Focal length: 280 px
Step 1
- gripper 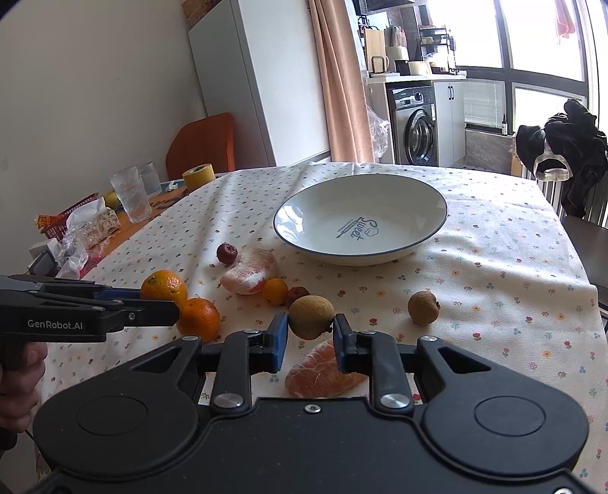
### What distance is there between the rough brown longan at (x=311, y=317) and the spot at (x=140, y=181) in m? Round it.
about 0.61 m

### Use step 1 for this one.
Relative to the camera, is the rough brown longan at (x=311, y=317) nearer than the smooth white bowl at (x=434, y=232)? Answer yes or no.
yes

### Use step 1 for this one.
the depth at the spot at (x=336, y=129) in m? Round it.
about 1.28 m

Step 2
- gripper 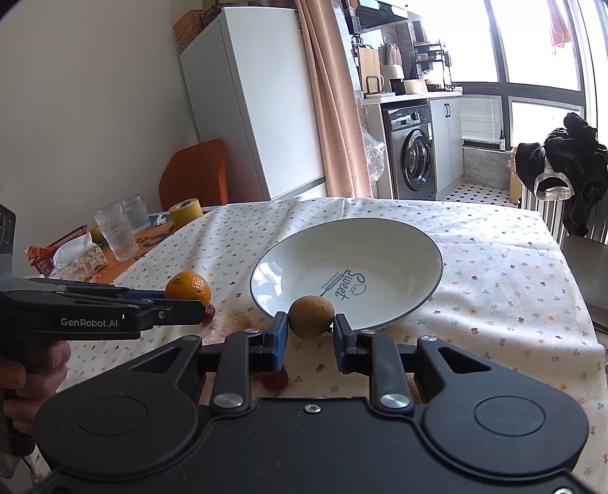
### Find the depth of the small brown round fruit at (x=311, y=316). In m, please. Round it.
about 0.13 m

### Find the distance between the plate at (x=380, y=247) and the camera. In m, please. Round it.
about 0.35 m

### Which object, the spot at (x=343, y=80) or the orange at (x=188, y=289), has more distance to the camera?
the spot at (x=343, y=80)

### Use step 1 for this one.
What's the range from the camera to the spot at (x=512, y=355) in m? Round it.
about 0.17 m

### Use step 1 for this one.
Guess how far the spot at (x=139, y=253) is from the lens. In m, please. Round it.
about 0.43 m

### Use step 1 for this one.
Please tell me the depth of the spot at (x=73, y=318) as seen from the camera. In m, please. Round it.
about 0.11 m

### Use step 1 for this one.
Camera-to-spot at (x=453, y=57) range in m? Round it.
about 1.97 m

